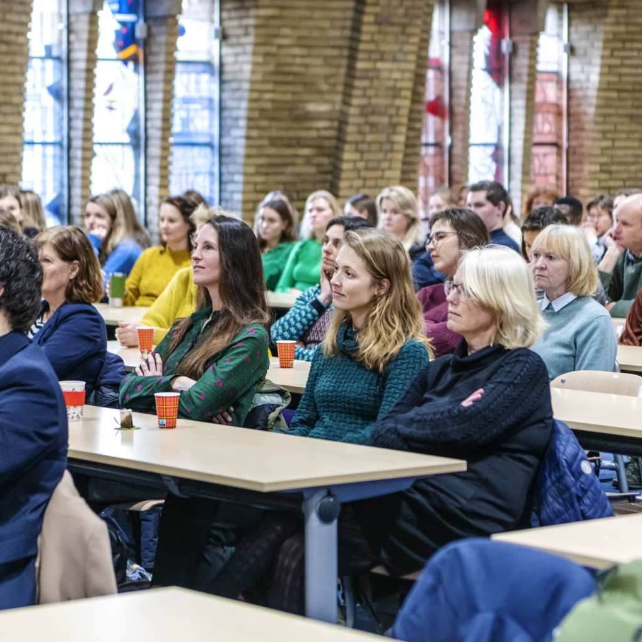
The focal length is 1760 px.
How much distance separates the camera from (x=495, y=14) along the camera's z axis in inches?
811

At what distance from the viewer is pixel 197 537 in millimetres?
5335

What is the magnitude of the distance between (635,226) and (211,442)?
5.86 m

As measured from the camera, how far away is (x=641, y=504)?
645cm

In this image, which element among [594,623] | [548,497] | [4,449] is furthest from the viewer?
[548,497]

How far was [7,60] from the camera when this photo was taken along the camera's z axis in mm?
14339

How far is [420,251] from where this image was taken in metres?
11.1

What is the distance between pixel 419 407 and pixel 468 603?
254 cm

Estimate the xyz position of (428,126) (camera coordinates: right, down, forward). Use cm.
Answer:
(122, -221, 2002)

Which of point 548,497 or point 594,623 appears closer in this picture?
point 594,623

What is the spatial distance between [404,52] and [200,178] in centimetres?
238

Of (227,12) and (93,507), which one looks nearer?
(93,507)

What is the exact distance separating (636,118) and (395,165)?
16.3 ft

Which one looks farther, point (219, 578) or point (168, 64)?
point (168, 64)

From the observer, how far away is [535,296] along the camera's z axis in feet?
17.3

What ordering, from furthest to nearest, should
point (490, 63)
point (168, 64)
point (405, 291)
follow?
1. point (490, 63)
2. point (168, 64)
3. point (405, 291)

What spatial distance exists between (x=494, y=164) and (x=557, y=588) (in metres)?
18.6

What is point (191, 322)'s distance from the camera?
6.52m

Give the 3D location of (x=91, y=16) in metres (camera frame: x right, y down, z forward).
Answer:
(-2.01, -2.66, 15.37)

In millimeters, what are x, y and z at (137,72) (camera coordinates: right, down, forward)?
(-1723, -2334, 16560)

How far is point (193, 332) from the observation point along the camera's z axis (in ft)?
21.3

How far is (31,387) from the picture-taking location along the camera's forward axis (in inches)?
164

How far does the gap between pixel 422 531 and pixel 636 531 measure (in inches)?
51.0
